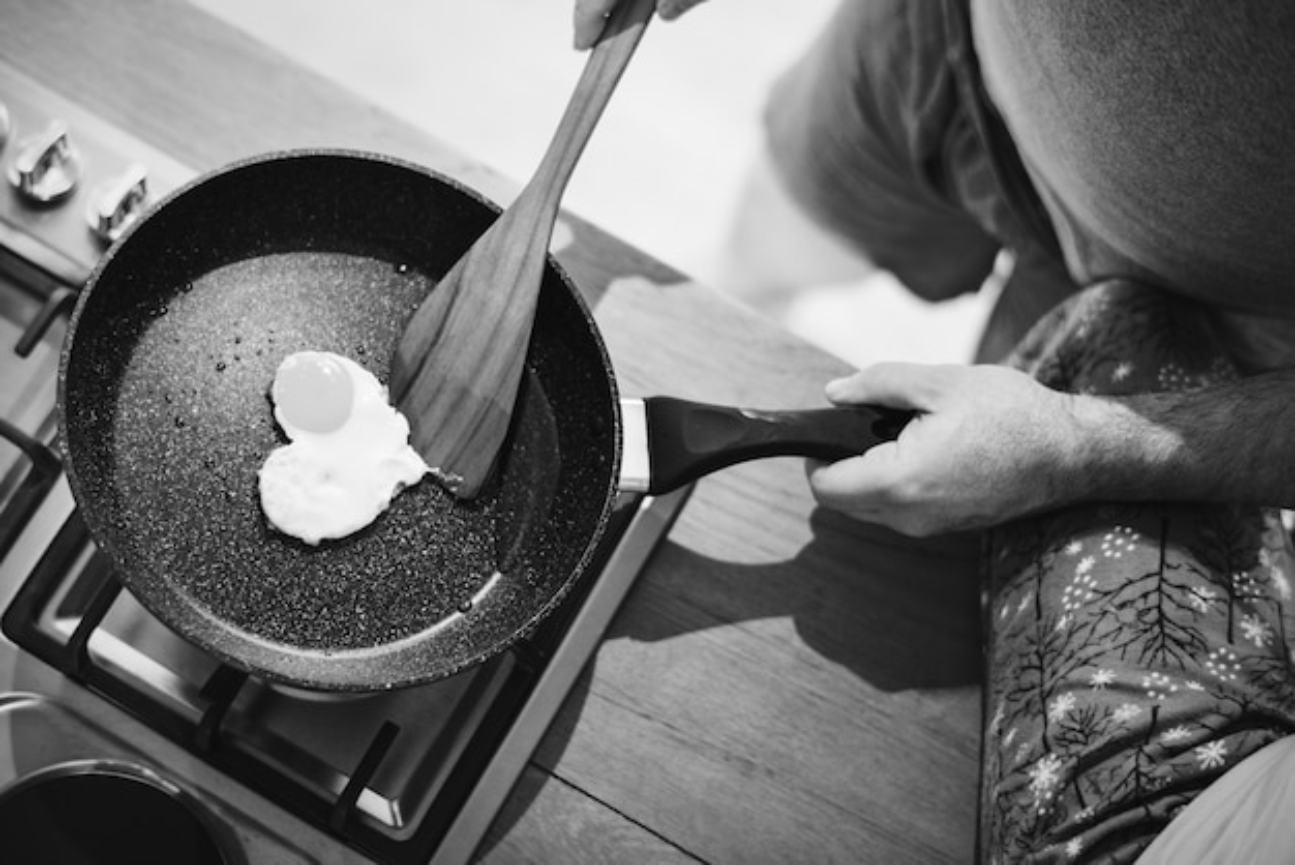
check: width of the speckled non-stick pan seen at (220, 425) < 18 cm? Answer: No.
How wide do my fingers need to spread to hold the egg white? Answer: 7.6 cm.
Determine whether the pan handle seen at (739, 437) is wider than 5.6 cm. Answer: No.
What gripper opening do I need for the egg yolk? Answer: 4.3 cm.
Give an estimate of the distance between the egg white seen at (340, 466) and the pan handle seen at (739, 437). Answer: 20.3 cm.
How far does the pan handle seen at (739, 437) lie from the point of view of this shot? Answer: 87.6 cm.
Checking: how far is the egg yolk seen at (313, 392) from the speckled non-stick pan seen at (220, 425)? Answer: 5.2 cm.
